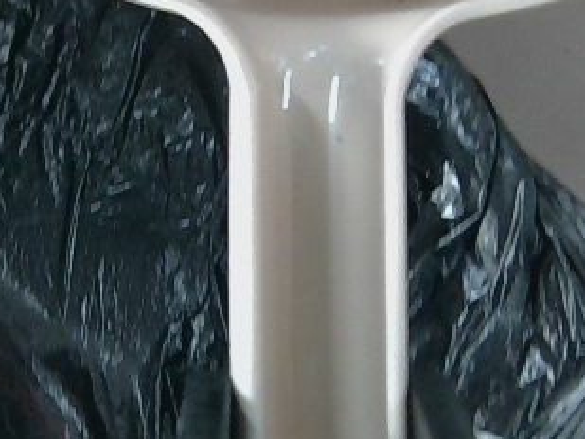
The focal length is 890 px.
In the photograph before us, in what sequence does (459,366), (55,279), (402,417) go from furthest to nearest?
(55,279)
(459,366)
(402,417)

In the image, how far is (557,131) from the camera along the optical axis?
399 mm

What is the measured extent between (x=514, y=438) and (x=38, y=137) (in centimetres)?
22.0

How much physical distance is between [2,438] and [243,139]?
0.835 ft

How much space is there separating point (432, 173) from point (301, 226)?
0.603ft

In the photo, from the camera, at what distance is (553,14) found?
39.6cm

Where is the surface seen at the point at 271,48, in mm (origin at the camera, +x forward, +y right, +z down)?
(159, -4, -31)

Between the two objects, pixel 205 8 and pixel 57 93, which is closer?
pixel 205 8

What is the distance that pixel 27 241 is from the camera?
354mm

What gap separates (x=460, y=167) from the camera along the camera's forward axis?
1.085ft

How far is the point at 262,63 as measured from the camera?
6.24 inches

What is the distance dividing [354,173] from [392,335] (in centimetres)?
2.9

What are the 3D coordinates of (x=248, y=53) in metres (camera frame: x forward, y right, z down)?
(0.156, -0.008, -0.029)

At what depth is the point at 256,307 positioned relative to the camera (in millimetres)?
150

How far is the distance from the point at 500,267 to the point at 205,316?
0.117 m

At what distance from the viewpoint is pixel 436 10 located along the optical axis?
0.521 feet

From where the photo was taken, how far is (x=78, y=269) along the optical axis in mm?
355

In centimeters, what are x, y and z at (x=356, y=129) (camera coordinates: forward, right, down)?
(15.7, 1.1, -1.6)

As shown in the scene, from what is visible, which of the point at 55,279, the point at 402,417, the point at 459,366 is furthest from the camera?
the point at 55,279

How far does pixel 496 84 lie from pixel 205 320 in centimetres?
16.6

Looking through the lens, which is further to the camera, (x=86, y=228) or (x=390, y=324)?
(x=86, y=228)

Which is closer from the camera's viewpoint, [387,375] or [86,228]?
[387,375]

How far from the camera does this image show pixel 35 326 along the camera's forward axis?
358mm
